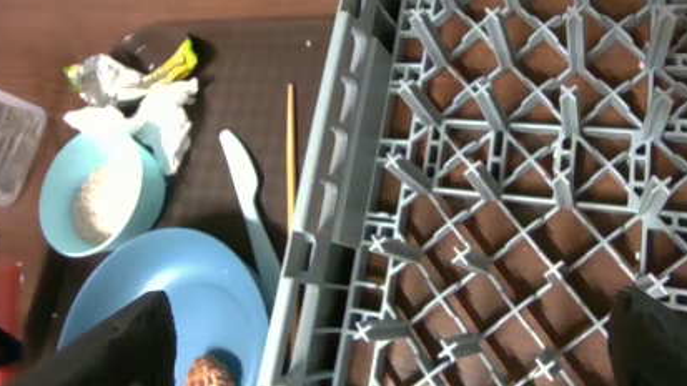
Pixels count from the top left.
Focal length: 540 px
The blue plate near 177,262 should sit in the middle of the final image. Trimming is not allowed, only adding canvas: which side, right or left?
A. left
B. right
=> A
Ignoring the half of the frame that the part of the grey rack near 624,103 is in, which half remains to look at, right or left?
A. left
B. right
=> A
